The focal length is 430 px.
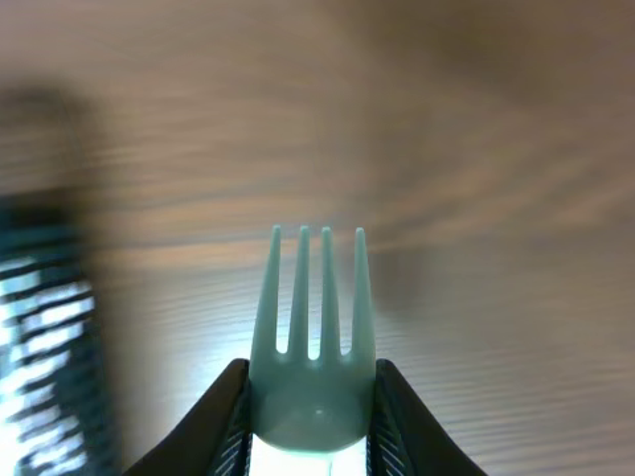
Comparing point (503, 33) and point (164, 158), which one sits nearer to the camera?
point (503, 33)

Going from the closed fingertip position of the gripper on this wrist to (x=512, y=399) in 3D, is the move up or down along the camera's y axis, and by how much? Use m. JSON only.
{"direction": "down", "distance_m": 0.063}

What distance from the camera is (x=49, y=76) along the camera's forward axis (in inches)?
10.97

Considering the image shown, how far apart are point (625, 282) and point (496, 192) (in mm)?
87

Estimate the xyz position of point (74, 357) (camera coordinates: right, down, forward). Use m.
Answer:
(-0.170, 0.084, 0.296)

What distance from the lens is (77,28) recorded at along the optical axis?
27.3cm

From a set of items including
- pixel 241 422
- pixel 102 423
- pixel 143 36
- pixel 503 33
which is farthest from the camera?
pixel 102 423

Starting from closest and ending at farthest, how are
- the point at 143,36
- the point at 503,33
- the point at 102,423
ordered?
the point at 503,33
the point at 143,36
the point at 102,423

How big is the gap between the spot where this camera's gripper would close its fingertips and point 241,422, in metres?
0.02

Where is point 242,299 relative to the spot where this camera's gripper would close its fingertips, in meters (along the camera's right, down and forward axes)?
(-0.046, 0.005, 0.181)

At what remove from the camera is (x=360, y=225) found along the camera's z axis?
10.26 inches

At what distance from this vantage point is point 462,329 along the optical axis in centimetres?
25.8

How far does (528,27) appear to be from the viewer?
237mm

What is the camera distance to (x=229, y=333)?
0.28 metres

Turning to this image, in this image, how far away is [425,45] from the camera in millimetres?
246

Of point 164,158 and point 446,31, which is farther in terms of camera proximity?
point 164,158

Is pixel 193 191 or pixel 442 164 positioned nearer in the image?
pixel 442 164

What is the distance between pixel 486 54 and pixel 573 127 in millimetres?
63

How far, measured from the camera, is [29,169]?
28.7 centimetres

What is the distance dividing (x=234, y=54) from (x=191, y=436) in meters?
0.24

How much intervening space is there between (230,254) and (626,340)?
23.8 centimetres

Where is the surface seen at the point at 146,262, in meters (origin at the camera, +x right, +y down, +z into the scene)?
(-0.114, 0.016, 0.282)

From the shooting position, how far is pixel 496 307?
0.25 metres

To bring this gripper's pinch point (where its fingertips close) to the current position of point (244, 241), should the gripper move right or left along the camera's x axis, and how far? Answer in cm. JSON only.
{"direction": "left", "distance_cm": 4.4}

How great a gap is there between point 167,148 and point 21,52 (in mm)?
122

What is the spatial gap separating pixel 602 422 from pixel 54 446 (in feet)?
1.19

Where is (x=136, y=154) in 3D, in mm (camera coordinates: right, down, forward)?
(-118, -55, 276)
